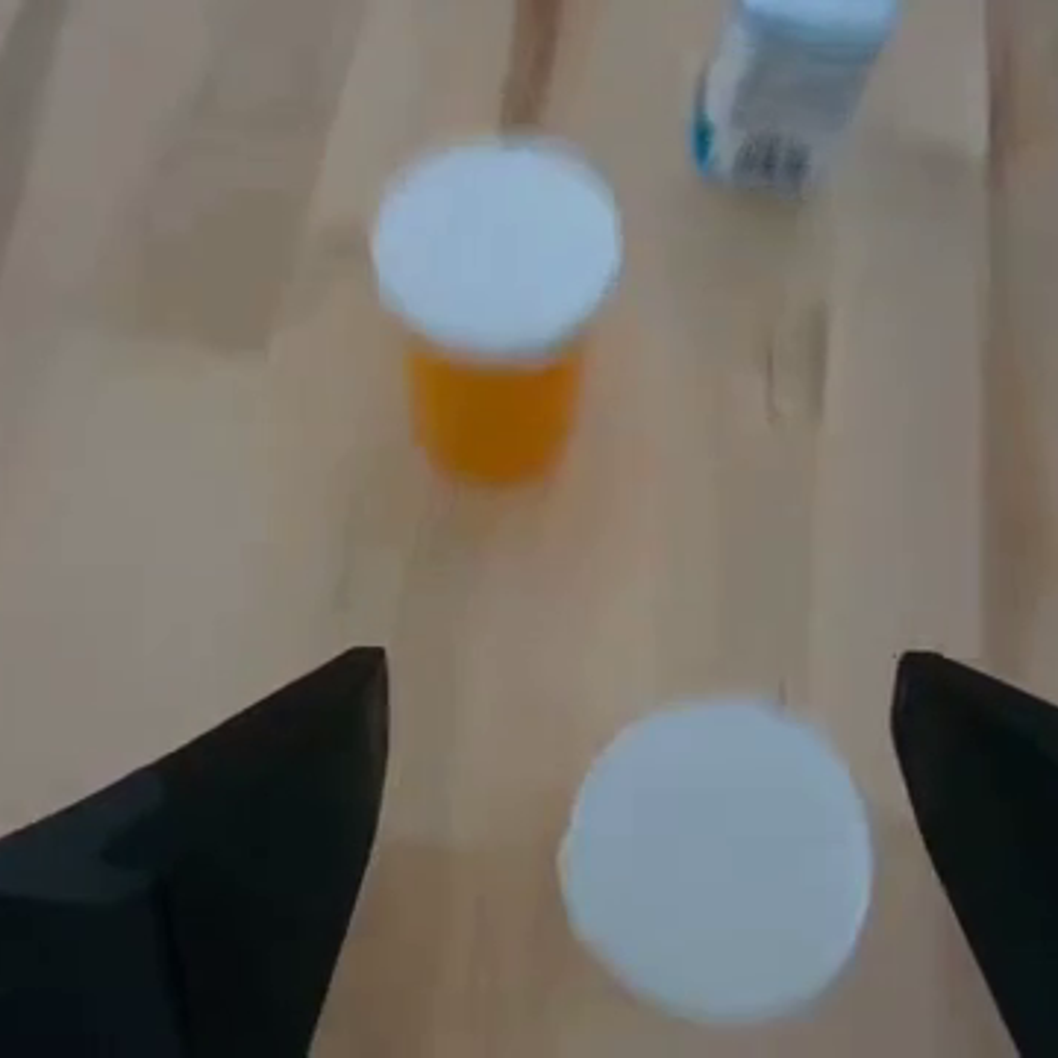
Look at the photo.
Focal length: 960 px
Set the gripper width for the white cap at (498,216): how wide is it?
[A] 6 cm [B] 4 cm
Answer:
[B] 4 cm
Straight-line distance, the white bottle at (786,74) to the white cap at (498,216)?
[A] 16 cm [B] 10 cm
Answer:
[B] 10 cm
